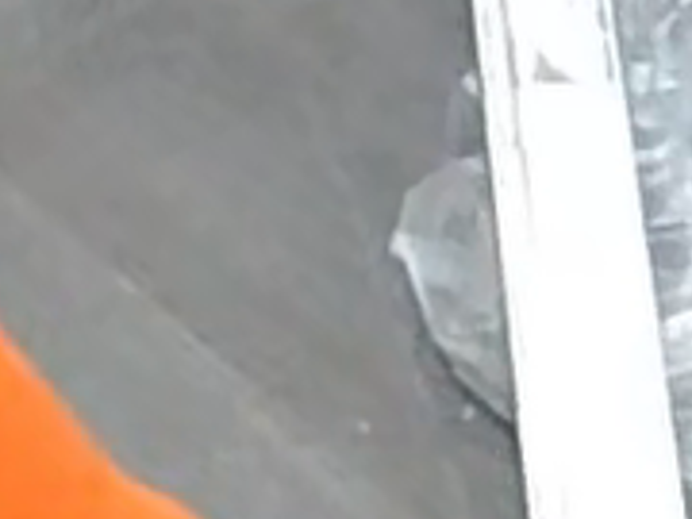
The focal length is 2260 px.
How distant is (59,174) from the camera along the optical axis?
0.664m

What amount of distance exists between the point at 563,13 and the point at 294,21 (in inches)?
3.71

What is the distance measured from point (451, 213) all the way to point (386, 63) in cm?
6.7

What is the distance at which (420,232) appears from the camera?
1.974ft

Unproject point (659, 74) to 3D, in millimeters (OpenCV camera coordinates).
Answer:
(88, -52, 635)

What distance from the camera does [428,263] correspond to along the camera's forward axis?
23.57 inches

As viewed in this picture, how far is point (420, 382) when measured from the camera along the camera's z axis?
0.616 m

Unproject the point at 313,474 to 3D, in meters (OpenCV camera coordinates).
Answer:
(-0.009, 0.058, 0.613)

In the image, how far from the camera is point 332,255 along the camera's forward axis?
641mm

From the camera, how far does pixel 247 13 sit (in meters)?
0.681

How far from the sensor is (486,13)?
0.627 metres

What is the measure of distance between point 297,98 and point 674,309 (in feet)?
0.436

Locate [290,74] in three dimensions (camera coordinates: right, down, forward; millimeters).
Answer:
(-16, -54, 670)

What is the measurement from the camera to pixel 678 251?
0.617 meters

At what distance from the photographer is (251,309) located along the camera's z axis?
63.9 centimetres
